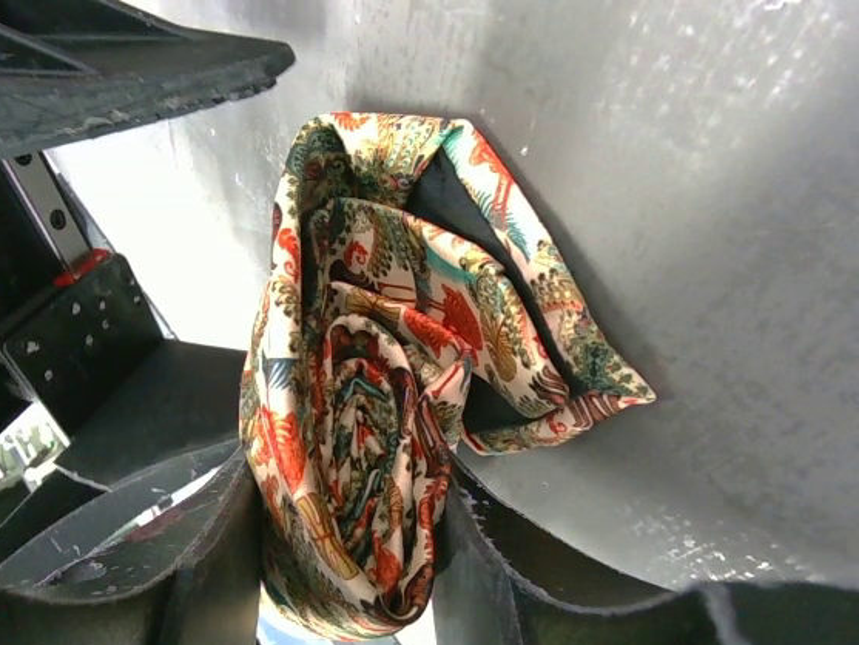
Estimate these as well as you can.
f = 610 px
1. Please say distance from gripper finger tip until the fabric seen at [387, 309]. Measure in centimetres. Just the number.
4.0
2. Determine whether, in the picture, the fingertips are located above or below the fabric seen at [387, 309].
below
